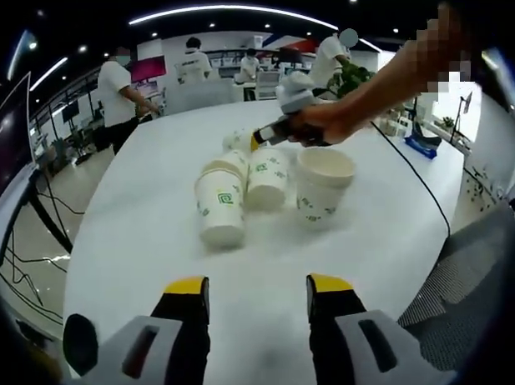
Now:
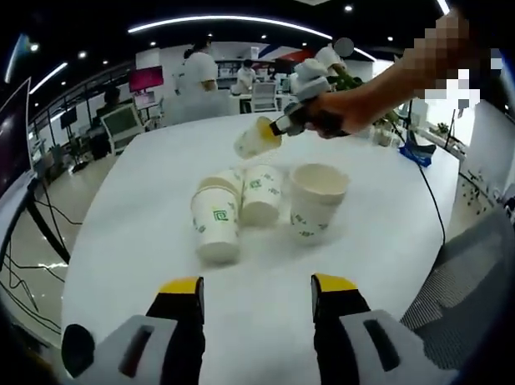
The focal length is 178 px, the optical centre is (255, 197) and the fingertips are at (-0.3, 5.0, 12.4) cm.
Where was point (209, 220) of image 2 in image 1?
[213, 203]
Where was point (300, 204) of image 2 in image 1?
[307, 188]
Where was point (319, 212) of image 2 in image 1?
[326, 195]
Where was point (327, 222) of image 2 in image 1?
[335, 206]
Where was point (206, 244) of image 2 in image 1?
[211, 228]
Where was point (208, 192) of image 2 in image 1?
[212, 175]
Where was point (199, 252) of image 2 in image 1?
[204, 236]
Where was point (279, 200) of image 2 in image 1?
[285, 183]
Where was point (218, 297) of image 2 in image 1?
[223, 283]
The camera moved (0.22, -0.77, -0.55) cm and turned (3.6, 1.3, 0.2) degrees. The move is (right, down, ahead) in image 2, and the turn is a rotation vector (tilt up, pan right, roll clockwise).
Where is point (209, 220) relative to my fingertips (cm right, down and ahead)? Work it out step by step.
Match in image 1: (213, 203)
Lens distortion: small
With the camera's turn undone = (213, 203) rotated by (-3.6, -1.3, -0.2) degrees = (209, 214)
Shift in y = 214 − 220 = -6 px, too small to triangulate
Estimated depth ≈ 20.6 cm
Right of the camera ≈ -5.6 cm
Down from the camera ≈ 2.7 cm
Offset = (right, down, depth) − fingertips = (-5.6, 2.7, 20.6) − (-0.3, 5.0, 12.4) = (-5.3, -2.3, 8.2) cm
Between the fingers? no
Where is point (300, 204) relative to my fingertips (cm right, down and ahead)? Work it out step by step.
Match in image 1: (307, 188)
Lens distortion: small
With the camera's turn undone = (307, 188) rotated by (-3.6, -1.3, -0.2) degrees = (303, 199)
Shift in y = 199 − 204 = -5 px, too small to triangulate
Estimated depth ≈ 19.9 cm
Right of the camera ≈ 5.2 cm
Down from the camera ≈ 0.8 cm
Offset = (right, down, depth) − fingertips = (5.2, 0.8, 19.9) − (-0.3, 5.0, 12.4) = (5.5, -4.2, 7.5) cm
Between the fingers? no
